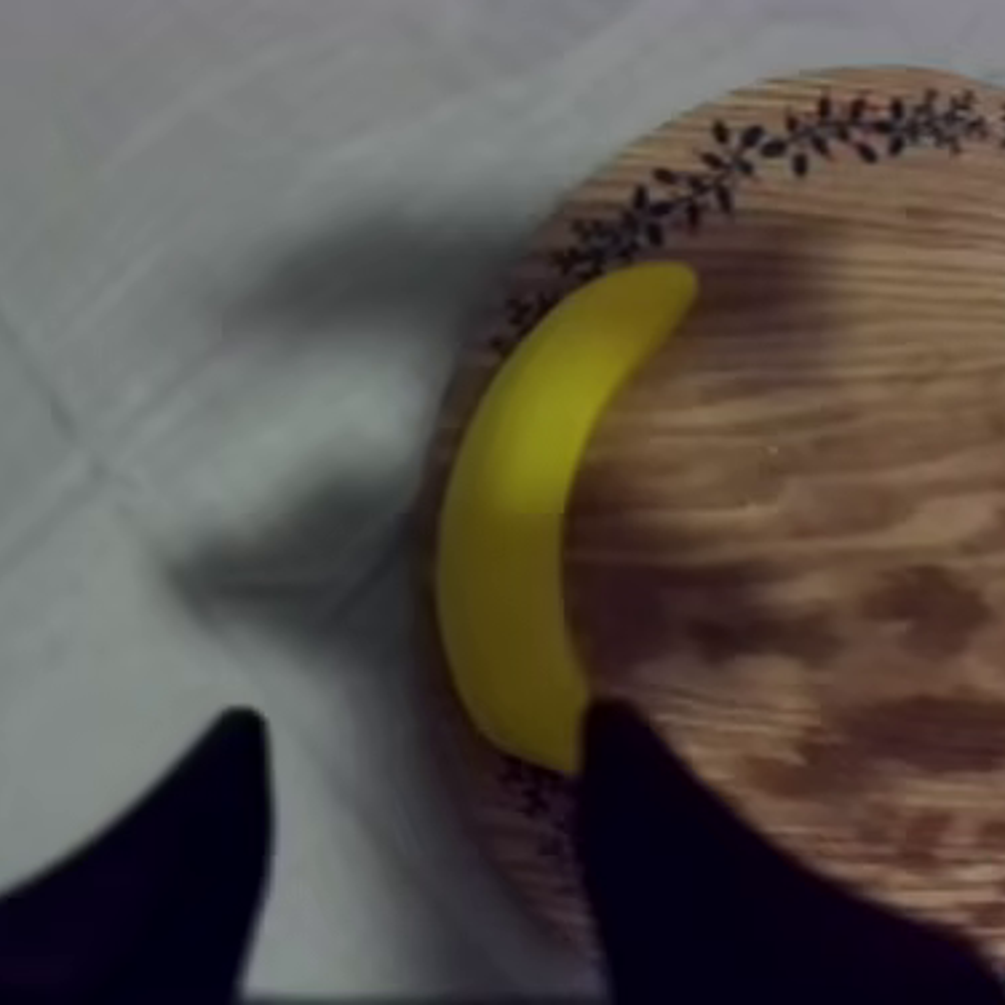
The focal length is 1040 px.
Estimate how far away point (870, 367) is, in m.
0.289
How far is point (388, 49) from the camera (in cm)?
31.2
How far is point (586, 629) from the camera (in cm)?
29.4
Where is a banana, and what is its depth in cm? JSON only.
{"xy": [608, 327], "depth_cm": 26.4}
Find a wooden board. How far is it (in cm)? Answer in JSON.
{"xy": [950, 511], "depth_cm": 28.4}
